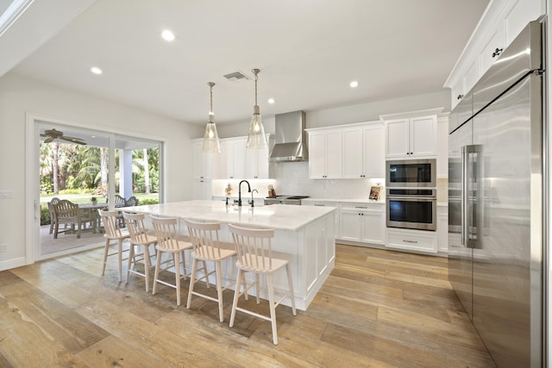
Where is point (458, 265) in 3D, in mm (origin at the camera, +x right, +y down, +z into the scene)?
(1845, 820, 2324)

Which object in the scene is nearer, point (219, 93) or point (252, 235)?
point (252, 235)

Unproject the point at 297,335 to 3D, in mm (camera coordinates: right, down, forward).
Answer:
(180, 1296, 1962)

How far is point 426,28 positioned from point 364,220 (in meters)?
3.03

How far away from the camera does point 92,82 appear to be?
3.67 meters

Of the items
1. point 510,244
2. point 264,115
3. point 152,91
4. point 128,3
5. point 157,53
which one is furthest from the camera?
point 264,115

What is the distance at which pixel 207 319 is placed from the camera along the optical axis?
2205 millimetres

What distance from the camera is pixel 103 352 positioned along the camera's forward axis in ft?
5.88

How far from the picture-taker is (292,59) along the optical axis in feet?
9.84

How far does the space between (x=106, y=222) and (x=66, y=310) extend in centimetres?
108

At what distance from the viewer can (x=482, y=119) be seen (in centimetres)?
173

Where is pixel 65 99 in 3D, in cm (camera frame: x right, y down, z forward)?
(-363, -146, 397)

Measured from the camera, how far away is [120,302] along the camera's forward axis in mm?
2480

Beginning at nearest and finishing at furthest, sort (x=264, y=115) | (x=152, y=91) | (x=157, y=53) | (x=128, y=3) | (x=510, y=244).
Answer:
(x=510, y=244), (x=128, y=3), (x=157, y=53), (x=152, y=91), (x=264, y=115)

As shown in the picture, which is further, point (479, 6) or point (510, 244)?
point (479, 6)

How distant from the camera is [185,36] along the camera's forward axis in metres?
2.51

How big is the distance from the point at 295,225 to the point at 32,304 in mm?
2934

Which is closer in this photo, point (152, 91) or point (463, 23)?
point (463, 23)

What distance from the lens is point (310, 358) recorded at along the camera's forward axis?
171 centimetres

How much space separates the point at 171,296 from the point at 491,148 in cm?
327

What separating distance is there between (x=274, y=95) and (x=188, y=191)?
368 cm

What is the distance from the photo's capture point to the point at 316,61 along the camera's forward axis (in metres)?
3.07

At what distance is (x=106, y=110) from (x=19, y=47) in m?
2.51
